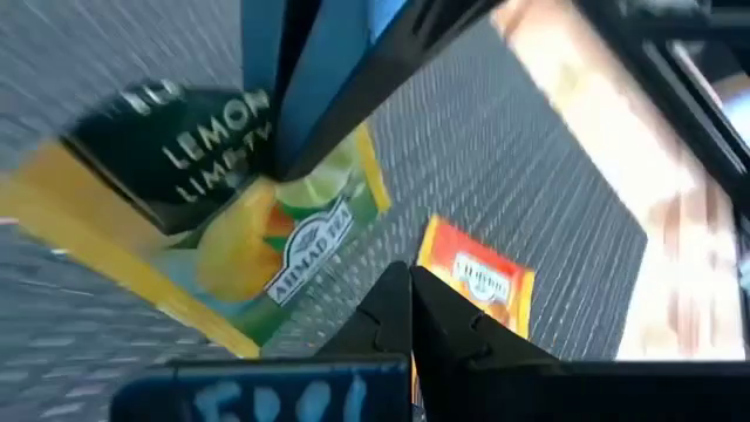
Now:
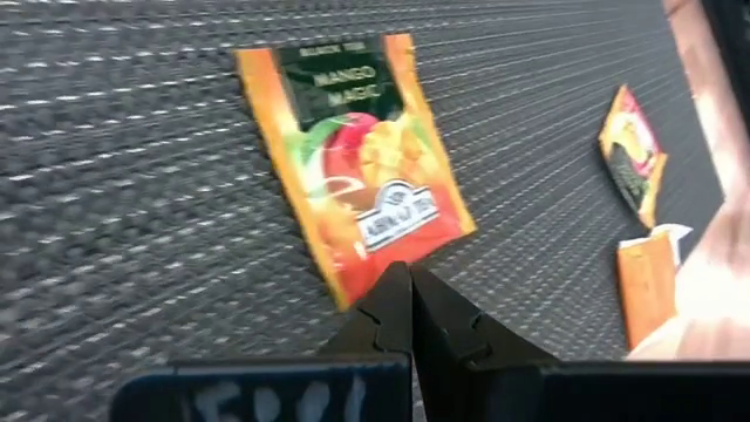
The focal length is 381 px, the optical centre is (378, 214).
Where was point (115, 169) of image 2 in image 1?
out of view
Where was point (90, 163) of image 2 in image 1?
out of view
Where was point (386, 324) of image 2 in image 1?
on the gripper
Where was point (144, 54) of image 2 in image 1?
out of view
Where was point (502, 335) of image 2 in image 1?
on the gripper
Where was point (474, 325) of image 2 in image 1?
on the gripper
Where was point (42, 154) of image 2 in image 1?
out of view
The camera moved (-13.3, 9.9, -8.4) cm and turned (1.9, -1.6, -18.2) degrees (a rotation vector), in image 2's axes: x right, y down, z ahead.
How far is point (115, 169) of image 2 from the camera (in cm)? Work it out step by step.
In image 1: out of view, so can't triangulate
Depth ≈ 8.6 cm
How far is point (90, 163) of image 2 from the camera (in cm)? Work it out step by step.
In image 1: out of view, so can't triangulate
Depth ≈ 8.3 cm
